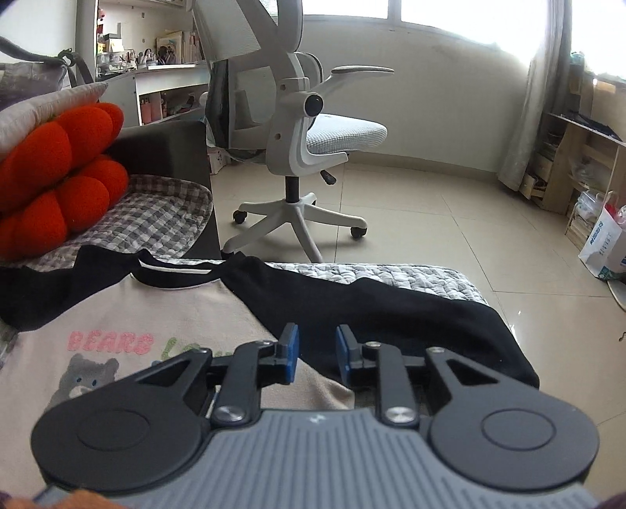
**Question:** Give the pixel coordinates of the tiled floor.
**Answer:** x=449, y=219

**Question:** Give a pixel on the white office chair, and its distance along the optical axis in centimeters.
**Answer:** x=305, y=137, 66.0 centimeters

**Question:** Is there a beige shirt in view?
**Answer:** yes

